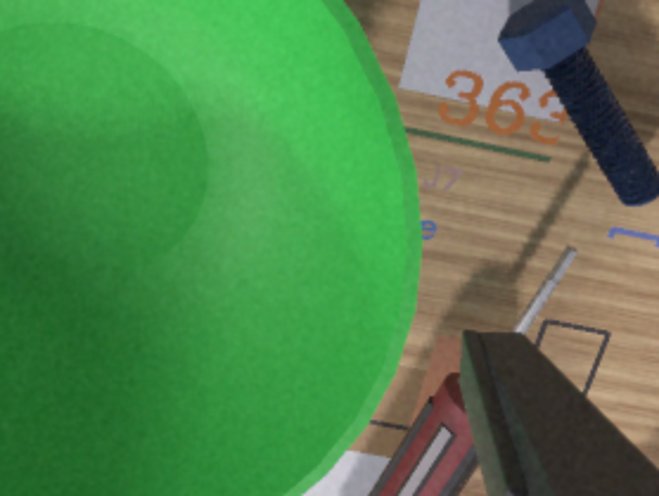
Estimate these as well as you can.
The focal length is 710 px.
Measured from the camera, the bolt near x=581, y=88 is 16.2 cm away.
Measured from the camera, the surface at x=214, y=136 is 18.0 cm away.
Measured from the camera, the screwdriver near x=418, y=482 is 21.2 cm away.
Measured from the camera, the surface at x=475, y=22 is 16.9 cm away.
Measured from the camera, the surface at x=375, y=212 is 15.0 cm away.
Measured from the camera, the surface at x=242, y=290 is 19.2 cm away.
